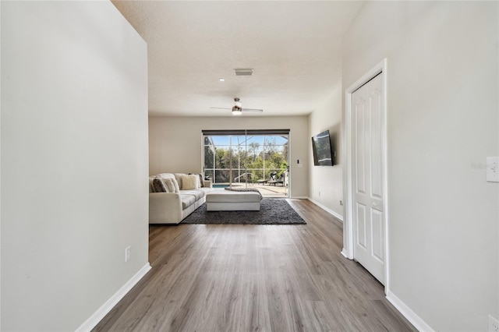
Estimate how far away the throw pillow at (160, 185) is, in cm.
438.7
